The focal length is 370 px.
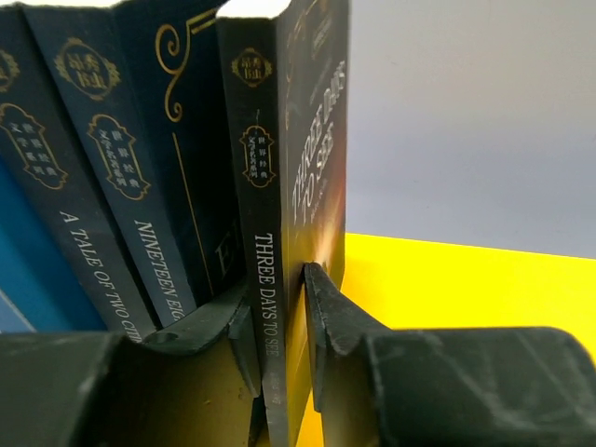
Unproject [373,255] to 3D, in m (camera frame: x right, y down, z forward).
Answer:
(0.063, 0.023, 0.312)

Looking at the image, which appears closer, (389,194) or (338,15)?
(338,15)

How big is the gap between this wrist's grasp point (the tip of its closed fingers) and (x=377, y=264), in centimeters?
17.0

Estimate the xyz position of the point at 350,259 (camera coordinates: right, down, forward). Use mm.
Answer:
(42, 26, 308)

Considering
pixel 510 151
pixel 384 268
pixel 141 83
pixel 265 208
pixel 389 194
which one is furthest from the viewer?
pixel 389 194

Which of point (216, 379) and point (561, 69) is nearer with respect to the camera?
point (216, 379)

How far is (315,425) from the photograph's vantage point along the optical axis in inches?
8.13

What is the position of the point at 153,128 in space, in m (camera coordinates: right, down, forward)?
(-0.028, -0.019, 0.068)

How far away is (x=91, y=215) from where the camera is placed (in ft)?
0.272

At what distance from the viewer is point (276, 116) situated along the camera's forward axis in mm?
70

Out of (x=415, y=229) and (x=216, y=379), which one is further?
(x=415, y=229)

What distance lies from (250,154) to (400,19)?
33.3 cm

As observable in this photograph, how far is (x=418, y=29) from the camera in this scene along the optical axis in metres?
0.339

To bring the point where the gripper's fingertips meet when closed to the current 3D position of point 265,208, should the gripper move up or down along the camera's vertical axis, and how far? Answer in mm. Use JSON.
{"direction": "up", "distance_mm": 21}

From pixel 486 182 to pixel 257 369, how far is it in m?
0.399

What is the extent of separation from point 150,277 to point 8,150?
0.042m

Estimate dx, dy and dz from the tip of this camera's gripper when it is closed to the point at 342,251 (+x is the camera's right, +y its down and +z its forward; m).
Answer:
(0.035, 0.000, 0.111)

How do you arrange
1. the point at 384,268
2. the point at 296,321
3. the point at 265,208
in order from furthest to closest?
the point at 384,268 > the point at 296,321 > the point at 265,208

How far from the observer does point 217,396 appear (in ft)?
0.236

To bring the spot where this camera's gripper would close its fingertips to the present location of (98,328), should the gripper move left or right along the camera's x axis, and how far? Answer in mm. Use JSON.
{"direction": "left", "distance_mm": 59}

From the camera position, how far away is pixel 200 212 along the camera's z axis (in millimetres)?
92

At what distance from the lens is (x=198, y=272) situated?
0.324 ft

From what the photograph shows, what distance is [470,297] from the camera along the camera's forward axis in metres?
0.279

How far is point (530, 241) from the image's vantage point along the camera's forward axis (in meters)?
0.478

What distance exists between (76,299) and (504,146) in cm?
42.8

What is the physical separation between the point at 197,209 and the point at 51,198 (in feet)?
0.106

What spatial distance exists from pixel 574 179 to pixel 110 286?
0.483 metres
